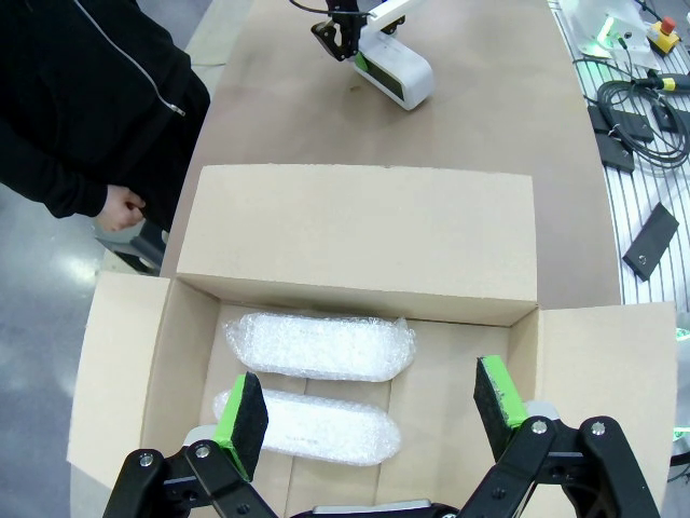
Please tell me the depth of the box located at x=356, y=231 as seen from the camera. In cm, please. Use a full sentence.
The box located at x=356, y=231 lies at roughly 34.9 cm from the camera.

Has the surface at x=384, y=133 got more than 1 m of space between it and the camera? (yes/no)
no

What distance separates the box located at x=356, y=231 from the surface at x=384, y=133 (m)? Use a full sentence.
As the crow flies, the box located at x=356, y=231 to the surface at x=384, y=133 is 0.223 m.

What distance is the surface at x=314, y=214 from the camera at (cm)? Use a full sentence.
The estimated depth of the surface at x=314, y=214 from the camera is 36.0 cm.

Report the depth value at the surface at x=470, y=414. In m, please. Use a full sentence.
Seen from the camera, the surface at x=470, y=414 lies at a depth of 0.375 m.

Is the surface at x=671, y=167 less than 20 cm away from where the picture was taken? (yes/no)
no

